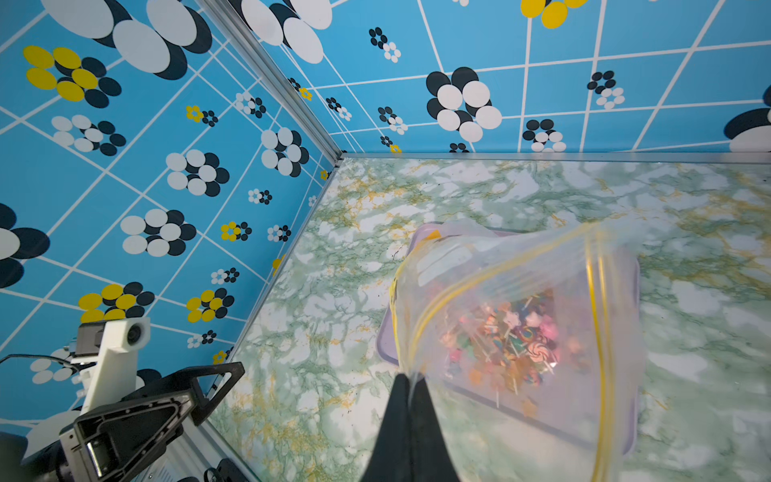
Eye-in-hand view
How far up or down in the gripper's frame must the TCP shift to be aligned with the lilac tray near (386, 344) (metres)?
Down 0.300 metres
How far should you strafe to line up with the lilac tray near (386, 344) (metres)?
Left 0.027 metres
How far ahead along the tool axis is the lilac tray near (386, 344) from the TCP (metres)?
0.299 metres
